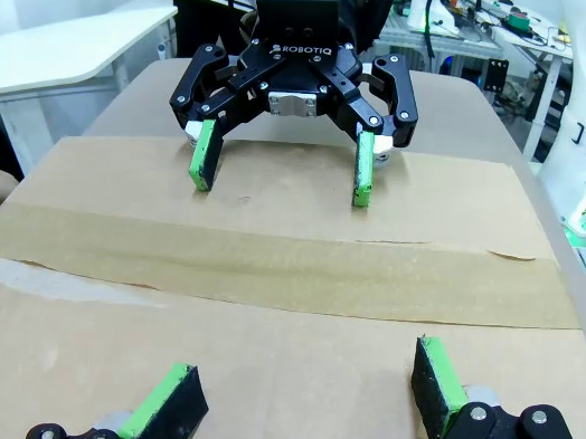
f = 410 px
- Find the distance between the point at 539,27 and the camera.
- 146.1cm
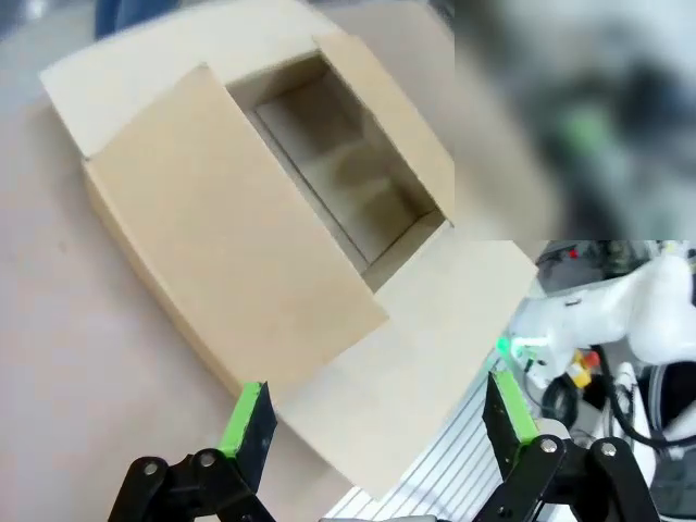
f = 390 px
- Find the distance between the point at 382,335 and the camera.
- 36.8cm
